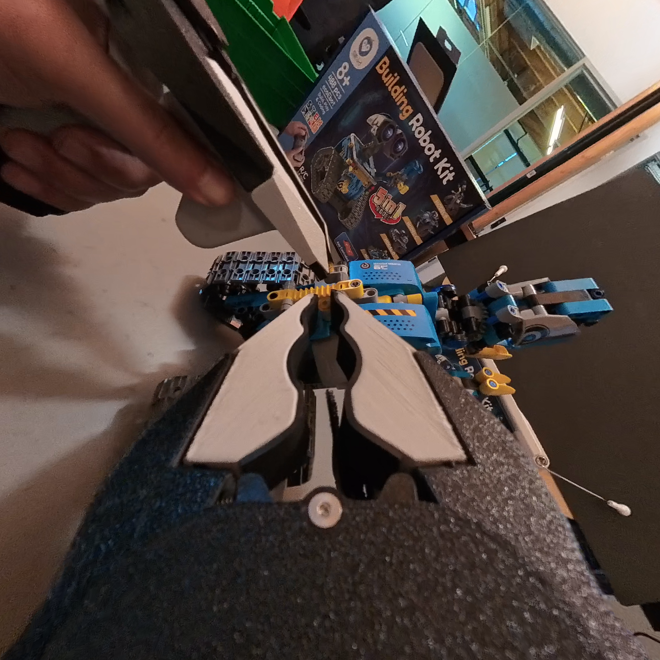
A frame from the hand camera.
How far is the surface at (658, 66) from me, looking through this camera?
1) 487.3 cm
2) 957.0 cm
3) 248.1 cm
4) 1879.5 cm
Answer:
3
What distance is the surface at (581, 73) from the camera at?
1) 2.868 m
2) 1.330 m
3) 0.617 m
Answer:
1
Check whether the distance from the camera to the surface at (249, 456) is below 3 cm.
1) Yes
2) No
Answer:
2
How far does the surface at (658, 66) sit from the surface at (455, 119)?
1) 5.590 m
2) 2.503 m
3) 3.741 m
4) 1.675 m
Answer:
4
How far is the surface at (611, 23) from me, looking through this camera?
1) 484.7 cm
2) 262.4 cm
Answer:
2
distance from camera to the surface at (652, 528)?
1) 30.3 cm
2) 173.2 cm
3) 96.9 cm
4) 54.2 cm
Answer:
1
